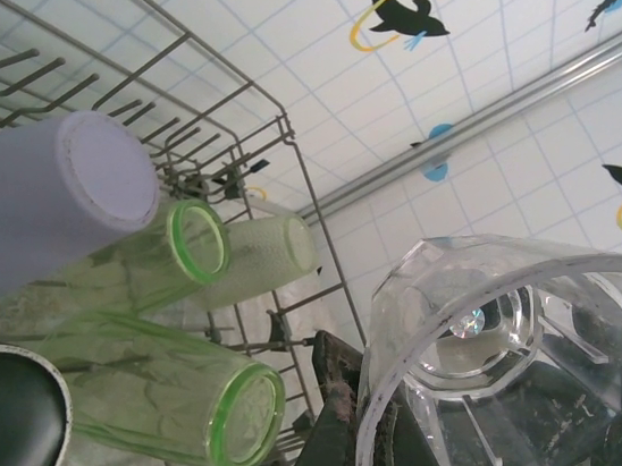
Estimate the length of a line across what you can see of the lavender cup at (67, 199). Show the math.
Actual size ≈ 6.2 cm
Opposite edges: (48, 120), (82, 256)
Size in the image = √((82 − 48)² + (256 − 120)²) = 140 px
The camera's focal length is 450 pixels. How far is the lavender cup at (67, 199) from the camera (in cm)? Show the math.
Depth = focal length × actual size ÷ size in the image = 450 × 6.2 ÷ 140 = 19.9 cm
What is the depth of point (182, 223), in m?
0.31
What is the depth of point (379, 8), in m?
0.48
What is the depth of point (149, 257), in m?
0.29
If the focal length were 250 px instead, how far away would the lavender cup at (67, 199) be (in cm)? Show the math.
Depth = focal length × actual size ÷ size in the image = 250 × 6.2 ÷ 140 = 11.1 cm
